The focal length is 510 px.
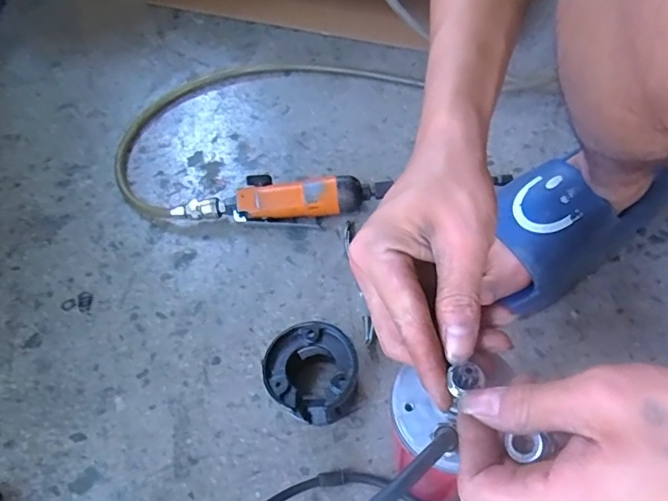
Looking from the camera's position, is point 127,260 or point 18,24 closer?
point 127,260

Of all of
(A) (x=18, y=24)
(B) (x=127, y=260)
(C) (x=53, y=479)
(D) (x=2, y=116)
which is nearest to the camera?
(C) (x=53, y=479)

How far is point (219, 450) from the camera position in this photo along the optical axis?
448 mm

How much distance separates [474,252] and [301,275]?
0.995ft

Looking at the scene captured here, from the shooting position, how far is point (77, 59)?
78.4 cm

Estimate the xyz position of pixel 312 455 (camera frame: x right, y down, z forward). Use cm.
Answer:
(-1.8, 17.6, 43.6)

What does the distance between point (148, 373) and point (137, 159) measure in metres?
0.285

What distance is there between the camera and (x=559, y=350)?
1.497 ft

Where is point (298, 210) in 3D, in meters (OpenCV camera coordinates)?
(-0.037, -0.043, 0.556)

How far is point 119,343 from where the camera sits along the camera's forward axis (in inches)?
20.37

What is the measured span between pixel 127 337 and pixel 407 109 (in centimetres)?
42.0

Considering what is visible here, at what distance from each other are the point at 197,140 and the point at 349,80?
215mm

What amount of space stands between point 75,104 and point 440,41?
1.945 feet

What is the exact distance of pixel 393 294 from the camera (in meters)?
0.255

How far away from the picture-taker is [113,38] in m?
0.807

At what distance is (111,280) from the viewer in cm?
56.1

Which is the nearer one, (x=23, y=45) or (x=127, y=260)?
(x=127, y=260)

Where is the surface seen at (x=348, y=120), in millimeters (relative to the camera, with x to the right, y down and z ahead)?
(20, -164, 651)

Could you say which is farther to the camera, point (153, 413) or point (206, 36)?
point (206, 36)

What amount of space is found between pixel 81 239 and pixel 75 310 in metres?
0.093

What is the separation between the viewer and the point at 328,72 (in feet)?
2.315

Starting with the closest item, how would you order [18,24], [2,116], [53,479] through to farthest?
1. [53,479]
2. [2,116]
3. [18,24]

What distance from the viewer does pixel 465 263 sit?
250mm
